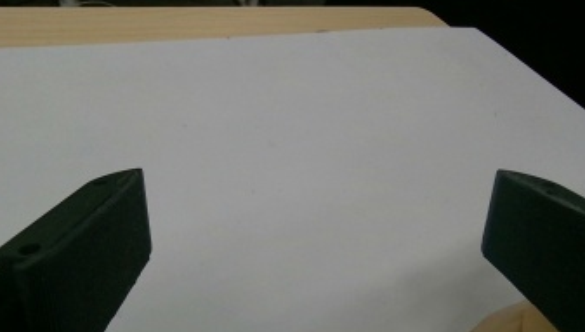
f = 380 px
Nearer to camera: the spot at (559, 280), or the spot at (226, 266)?
Answer: the spot at (559, 280)
Relative to the spot at (190, 272), how far back does the spot at (30, 143) sit?
Answer: 3.0 centimeters
Estimate the camera's range to the spot at (292, 68).
Answer: 36.0 centimeters
From this vantage point, how far off is the spot at (443, 219)?
Answer: 27.6 centimeters
I want to know how far the spot at (443, 219) is from the spot at (226, 266).
Answer: 16.4 centimeters
